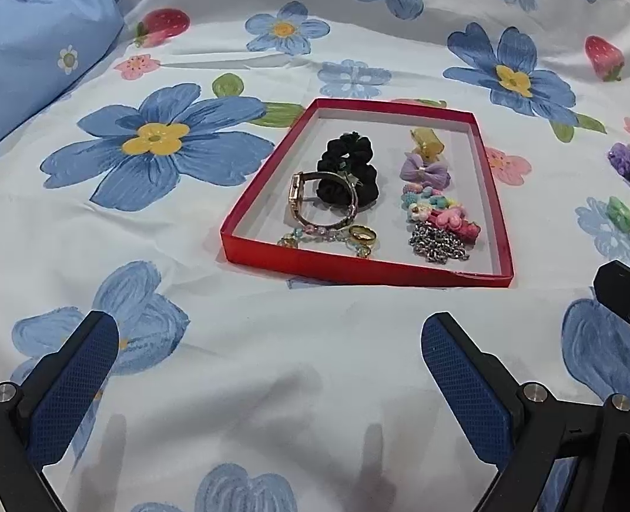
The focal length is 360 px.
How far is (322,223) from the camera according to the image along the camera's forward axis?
12.02 inches

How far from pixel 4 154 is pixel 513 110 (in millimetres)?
736

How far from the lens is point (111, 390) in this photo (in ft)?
0.47

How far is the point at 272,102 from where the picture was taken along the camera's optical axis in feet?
1.50

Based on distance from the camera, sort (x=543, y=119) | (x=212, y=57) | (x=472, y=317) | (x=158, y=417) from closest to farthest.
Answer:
(x=158, y=417) < (x=472, y=317) < (x=543, y=119) < (x=212, y=57)

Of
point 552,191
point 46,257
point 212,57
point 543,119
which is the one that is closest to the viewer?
point 46,257

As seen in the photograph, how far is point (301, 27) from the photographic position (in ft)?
1.75

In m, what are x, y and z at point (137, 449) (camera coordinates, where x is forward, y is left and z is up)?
(0.132, 0.075, -0.090)

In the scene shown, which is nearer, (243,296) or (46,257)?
(243,296)

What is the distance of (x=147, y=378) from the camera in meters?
0.15

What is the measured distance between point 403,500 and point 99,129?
1.632ft

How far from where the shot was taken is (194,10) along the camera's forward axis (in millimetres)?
533

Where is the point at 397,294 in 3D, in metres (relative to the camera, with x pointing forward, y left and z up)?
(0.204, -0.047, -0.023)

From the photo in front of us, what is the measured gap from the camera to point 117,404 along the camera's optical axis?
140mm

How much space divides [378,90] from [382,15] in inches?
6.94

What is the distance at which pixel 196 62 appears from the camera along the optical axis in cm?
50.9

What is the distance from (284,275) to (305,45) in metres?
0.45

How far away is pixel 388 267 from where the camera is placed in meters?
0.23

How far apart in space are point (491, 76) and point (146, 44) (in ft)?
2.09

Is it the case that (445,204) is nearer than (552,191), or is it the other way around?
(445,204)

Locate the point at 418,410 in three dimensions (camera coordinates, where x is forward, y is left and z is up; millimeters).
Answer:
(156, -50, -73)

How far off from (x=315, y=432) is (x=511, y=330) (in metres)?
0.13

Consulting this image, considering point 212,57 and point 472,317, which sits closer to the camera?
point 472,317
